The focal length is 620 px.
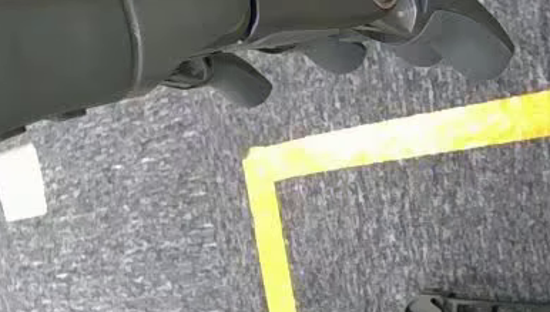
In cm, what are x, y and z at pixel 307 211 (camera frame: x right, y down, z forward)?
(4.1, 6.9, 75.9)

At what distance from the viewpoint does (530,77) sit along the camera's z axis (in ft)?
2.000

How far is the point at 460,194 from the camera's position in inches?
25.52

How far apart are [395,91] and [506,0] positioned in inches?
5.96

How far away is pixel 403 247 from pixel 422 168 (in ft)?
0.305

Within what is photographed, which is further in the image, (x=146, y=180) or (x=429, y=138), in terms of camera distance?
(x=146, y=180)

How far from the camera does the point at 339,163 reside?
28.93 inches

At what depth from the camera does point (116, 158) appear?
0.953m

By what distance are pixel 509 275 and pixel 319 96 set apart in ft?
1.006

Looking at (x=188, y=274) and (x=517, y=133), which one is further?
(x=188, y=274)

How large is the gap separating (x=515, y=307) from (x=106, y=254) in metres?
0.635

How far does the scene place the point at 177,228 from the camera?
896mm

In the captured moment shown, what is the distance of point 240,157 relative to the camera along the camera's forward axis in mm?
826

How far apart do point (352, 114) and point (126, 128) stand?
0.373 m

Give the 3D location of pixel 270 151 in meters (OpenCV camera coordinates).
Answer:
(-0.004, -0.004, 0.792)

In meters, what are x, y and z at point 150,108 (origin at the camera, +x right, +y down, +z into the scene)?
(-0.174, -0.064, 0.908)

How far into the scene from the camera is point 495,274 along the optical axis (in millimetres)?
628

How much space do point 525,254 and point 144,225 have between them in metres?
0.554

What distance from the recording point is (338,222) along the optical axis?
0.734m

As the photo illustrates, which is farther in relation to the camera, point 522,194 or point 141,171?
point 141,171

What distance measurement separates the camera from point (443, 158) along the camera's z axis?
658 millimetres
